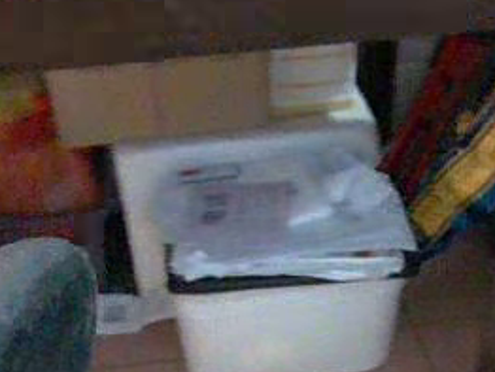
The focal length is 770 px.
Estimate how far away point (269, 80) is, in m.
1.078
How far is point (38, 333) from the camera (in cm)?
7.9
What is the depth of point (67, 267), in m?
0.091
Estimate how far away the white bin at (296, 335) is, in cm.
106.0
